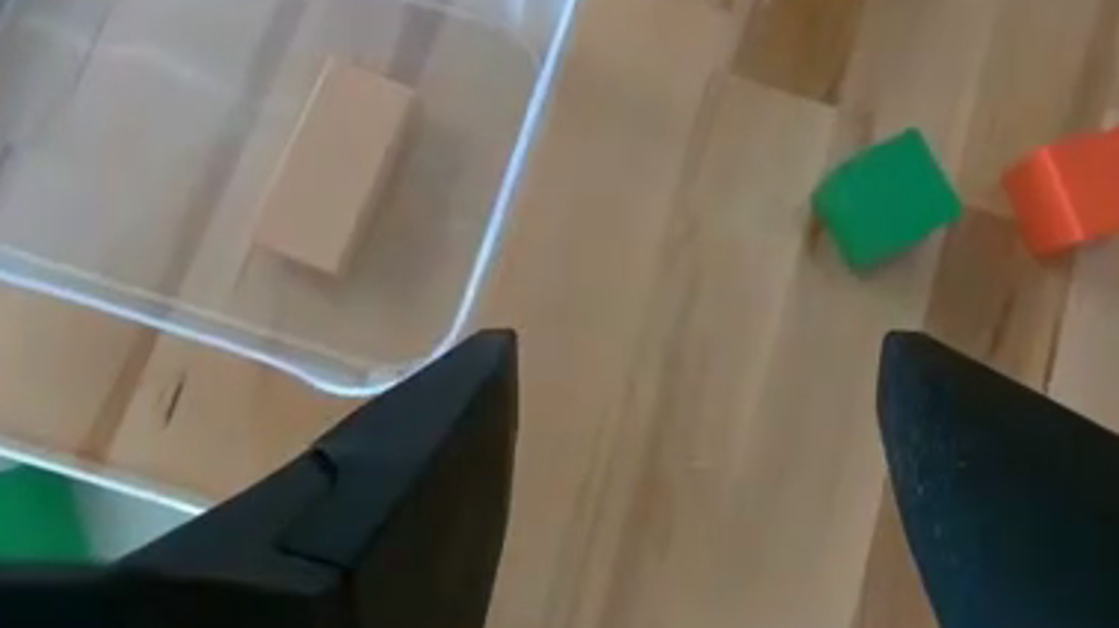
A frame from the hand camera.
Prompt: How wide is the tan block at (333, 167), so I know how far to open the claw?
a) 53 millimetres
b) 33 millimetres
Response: b

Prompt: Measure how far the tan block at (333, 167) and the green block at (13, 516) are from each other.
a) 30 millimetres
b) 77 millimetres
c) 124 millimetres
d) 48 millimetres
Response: c

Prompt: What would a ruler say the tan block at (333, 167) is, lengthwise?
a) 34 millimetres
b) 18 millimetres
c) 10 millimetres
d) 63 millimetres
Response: d

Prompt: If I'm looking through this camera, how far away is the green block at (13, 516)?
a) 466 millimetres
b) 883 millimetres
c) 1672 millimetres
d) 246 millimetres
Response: d

